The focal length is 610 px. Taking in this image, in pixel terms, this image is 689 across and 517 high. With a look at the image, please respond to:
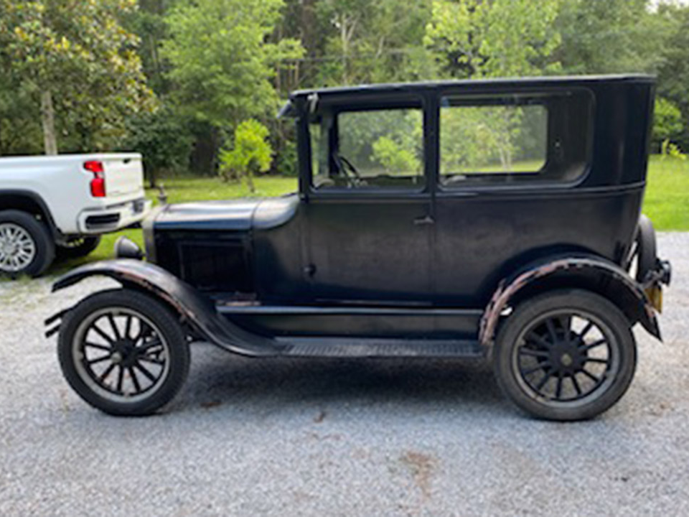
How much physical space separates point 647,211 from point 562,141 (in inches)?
349

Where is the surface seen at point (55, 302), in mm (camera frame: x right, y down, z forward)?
(-3109, 475, 6635)

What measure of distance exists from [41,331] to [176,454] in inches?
119

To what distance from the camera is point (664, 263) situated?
394 cm

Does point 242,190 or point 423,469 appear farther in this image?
point 242,190

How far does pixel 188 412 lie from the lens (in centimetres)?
381

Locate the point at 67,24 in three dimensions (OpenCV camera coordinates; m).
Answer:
(-5.37, -4.54, 11.96)

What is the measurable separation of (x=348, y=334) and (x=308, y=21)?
33263 millimetres

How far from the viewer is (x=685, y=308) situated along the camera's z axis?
5.64 metres

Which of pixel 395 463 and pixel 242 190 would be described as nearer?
pixel 395 463

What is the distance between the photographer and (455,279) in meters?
3.75

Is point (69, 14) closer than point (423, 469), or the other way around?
point (423, 469)

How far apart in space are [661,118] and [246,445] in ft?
101

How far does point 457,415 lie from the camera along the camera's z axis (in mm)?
3636

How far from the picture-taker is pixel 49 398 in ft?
13.5

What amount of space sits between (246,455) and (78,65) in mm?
10549

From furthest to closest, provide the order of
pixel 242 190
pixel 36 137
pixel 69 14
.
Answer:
pixel 36 137 → pixel 242 190 → pixel 69 14

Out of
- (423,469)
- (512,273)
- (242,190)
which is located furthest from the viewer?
(242,190)

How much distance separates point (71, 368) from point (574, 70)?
33343 mm

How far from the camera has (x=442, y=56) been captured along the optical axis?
2494 cm

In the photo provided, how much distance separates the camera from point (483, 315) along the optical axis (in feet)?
12.0

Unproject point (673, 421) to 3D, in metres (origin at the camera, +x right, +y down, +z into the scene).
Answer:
(1.90, 0.94, 3.46)

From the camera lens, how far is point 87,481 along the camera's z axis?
3069 mm
